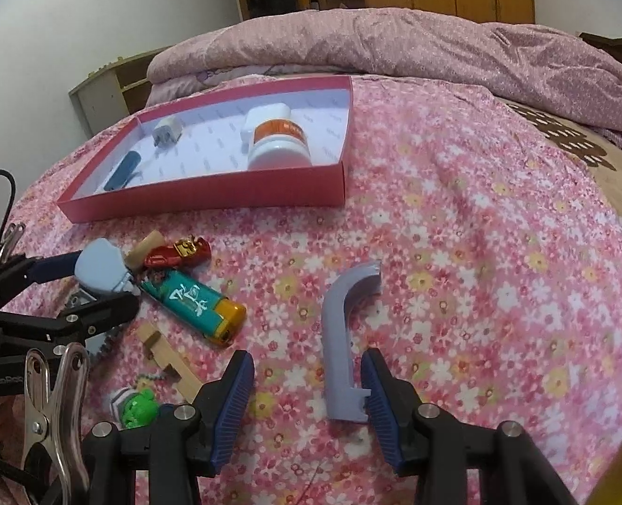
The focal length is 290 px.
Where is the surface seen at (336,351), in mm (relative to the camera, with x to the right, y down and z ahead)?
(10, 39, 109)

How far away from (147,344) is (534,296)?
0.642ft

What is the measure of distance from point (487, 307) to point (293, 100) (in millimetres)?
271

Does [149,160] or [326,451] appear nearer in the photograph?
[326,451]

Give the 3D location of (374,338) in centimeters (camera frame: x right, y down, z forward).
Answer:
(2.9, 3.8, 12.4)

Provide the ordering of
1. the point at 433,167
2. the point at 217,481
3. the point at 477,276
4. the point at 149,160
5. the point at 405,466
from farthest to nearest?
the point at 149,160 → the point at 433,167 → the point at 477,276 → the point at 217,481 → the point at 405,466

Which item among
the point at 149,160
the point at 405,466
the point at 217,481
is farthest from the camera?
the point at 149,160

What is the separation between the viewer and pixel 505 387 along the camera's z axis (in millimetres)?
93

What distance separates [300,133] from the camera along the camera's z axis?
179 millimetres

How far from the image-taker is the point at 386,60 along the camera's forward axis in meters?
0.556

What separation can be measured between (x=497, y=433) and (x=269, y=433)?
0.294 ft

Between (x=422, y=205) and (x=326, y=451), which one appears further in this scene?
(x=422, y=205)

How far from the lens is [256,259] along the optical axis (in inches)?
6.38

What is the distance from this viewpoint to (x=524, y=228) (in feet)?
0.422

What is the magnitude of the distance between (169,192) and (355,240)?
129 mm

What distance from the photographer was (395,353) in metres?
0.118

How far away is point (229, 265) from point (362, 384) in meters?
0.099

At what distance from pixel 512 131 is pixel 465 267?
24.0 centimetres

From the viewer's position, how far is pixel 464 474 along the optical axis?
0.045m

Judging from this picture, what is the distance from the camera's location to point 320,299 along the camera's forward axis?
141 millimetres

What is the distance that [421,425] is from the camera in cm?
6.5

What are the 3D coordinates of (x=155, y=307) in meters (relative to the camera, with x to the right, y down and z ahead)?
(-0.093, 0.031, 0.152)

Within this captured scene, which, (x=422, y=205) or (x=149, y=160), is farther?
(x=149, y=160)
